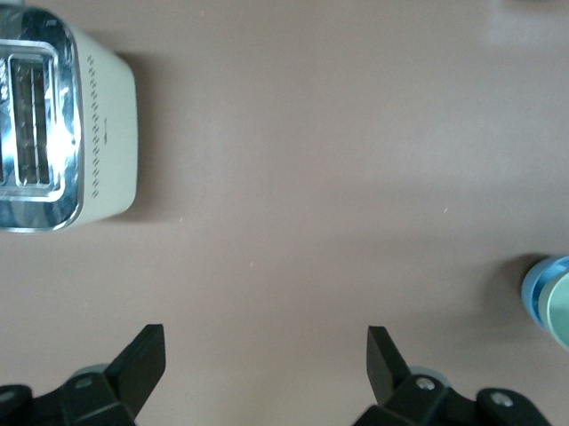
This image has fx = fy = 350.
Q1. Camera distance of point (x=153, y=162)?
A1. It's about 56.0 centimetres away.

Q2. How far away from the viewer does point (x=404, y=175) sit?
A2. It's about 57.0 centimetres away.

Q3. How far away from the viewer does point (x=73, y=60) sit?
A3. About 37.3 centimetres from the camera.

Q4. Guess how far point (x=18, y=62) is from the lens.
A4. Its depth is about 37.7 centimetres.

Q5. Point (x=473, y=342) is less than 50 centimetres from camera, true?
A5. no

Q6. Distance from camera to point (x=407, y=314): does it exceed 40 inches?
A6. no

